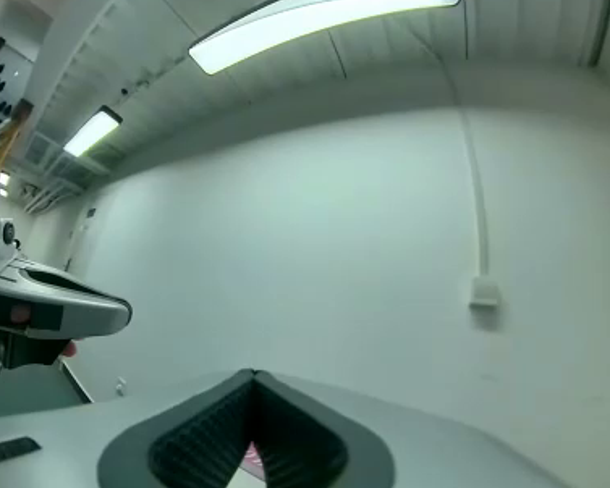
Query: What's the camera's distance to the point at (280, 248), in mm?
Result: 1101 mm.
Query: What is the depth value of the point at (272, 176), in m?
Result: 1.284 m.
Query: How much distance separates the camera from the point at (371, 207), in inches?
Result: 40.2 in.
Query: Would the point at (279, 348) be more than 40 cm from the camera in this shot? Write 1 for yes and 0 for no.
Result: 1
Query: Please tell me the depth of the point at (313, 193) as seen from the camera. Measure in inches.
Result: 45.2 in.
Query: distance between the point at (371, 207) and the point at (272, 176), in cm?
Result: 55.5 cm.
